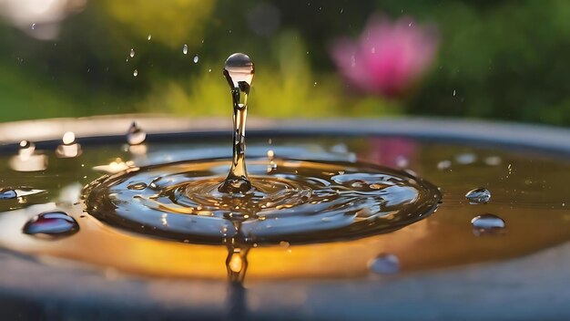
Depth to the point at 485,109, please.
(A) 80.4 cm
(B) 16.8 cm
(C) 36.8 cm
(D) 7.7 cm
(A) 80.4 cm
quick q: the pink flower near 386,56 under 100 cm from the cam?
(A) Yes
(B) No
(A) Yes
What depth does the camera see the point at 496,77 at?
(A) 162.3 cm
(B) 114.1 cm
(C) 80.3 cm
(C) 80.3 cm
the depth at the point at 345,62?
(A) 80.9 cm
(B) 173.9 cm
(C) 37.6 cm
(A) 80.9 cm
Guess how far the point at 512,83 is from the lens.
(A) 80.7 cm
(B) 41.7 cm
(C) 156.3 cm
(D) 21.5 cm
(A) 80.7 cm
What distance separates the point at 485,109 from the pink flower near 386,56?
(A) 7.9 cm
(B) 2.5 cm
(C) 14.2 cm
(D) 4.4 cm
(A) 7.9 cm
